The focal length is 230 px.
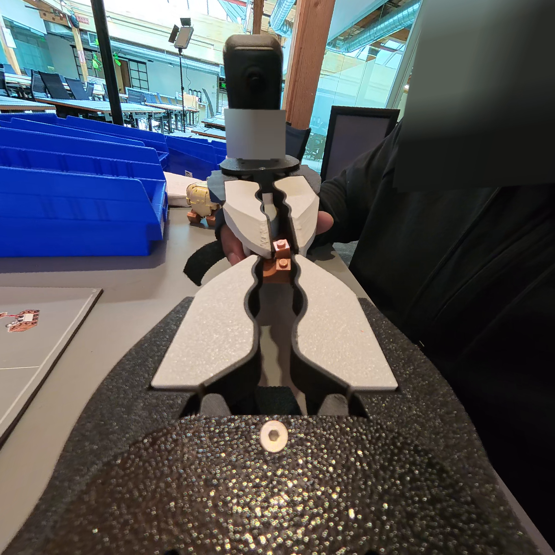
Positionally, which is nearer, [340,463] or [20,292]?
[340,463]

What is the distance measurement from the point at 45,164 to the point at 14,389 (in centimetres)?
38.6

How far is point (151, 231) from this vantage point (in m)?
0.294

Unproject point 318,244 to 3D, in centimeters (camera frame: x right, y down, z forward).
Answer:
(7.5, -5.8, 41.8)

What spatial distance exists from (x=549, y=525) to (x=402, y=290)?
0.654ft

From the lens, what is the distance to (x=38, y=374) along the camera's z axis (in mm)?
166

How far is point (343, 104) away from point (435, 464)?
5.298m

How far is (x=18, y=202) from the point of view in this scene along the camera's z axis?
23.3 cm

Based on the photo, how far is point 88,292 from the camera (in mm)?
240

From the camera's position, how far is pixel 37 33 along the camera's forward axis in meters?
4.647

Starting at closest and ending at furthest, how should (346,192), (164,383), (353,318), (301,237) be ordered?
1. (164,383)
2. (353,318)
3. (301,237)
4. (346,192)

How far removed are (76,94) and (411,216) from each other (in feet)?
18.334

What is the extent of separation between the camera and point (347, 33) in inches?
162.36

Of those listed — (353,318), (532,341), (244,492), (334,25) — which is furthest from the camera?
(334,25)

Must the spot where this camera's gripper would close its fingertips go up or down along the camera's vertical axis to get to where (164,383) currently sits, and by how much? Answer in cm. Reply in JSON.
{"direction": "down", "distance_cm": 3.9}

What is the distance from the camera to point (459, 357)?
8.28 inches

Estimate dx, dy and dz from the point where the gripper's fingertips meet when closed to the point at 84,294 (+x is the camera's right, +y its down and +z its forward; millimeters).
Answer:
(-194, 28, 93)

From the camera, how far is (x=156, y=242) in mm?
349

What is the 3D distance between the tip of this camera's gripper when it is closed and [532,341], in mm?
187

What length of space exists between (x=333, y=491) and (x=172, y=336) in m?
0.060

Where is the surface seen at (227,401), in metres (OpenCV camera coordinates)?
(-0.015, 0.038, 0.071)

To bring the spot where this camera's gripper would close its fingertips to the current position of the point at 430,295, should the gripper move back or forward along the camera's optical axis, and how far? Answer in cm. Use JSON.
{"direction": "forward", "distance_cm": 9.5}

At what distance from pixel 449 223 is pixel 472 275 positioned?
0.201 ft

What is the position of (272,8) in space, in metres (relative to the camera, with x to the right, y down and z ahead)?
(-0.091, -5.117, 4.430)

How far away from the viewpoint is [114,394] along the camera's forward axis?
0.060 metres

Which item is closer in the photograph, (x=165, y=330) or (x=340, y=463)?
(x=340, y=463)
